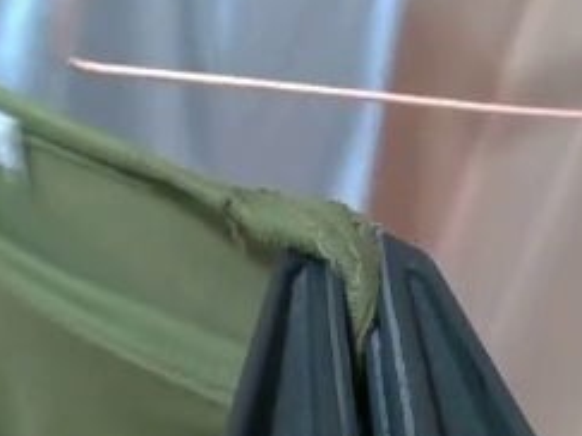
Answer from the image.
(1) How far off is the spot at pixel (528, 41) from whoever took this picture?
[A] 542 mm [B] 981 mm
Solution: [A]
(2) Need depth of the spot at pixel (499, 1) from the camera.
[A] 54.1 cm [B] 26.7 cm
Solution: [A]
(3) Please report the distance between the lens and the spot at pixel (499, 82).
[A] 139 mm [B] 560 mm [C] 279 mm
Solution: [B]
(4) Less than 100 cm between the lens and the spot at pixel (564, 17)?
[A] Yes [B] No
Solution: [A]
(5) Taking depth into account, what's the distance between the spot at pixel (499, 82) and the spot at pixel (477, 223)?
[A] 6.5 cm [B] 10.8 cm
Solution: [B]
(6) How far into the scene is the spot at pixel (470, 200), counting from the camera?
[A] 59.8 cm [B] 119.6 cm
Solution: [A]
